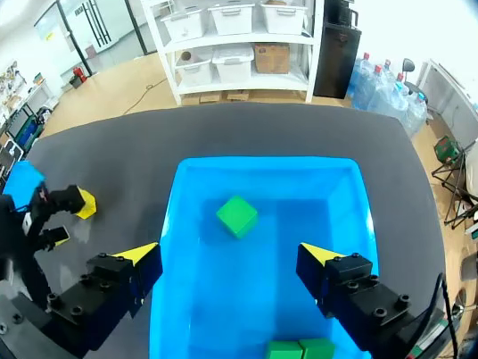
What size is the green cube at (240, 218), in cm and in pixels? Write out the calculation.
Actual size ≈ 3.5 cm
Edges: (225, 203), (250, 228)
Size in pixels = √((250 - 225)² + (228 - 203)²) = 35 px
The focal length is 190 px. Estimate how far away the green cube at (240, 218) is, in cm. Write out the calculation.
Distance from the camera = focal length × actual size / size in pixels = 190 × 3.5 / 35 = 19.0 cm
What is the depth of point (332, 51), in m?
0.99
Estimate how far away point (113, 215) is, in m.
0.23
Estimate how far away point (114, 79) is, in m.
2.12
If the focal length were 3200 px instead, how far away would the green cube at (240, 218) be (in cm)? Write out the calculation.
Distance from the camera = focal length × actual size / size in pixels = 3200 × 3.5 / 35 = 320.0 cm
